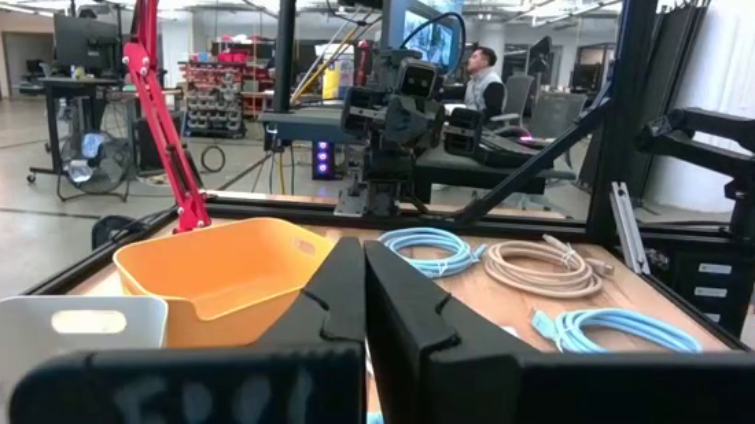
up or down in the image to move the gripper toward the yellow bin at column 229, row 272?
Down

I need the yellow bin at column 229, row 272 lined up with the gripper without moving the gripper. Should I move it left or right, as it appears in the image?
Right

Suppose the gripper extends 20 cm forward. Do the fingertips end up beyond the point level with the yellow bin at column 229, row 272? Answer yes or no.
No

